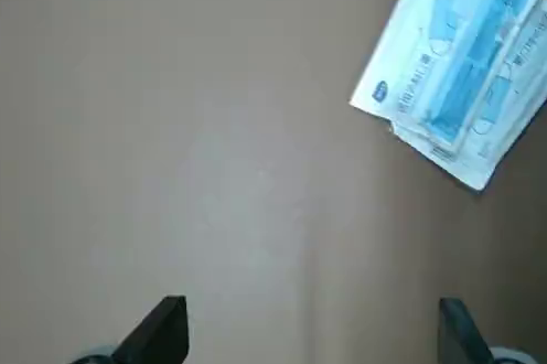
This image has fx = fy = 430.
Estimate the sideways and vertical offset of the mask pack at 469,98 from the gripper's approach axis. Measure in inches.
The sideways and vertical offset from the gripper's axis to the mask pack at 469,98 is 6.4 inches right and 3.4 inches up.

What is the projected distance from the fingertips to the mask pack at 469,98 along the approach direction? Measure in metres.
About 0.385 metres along the axis.

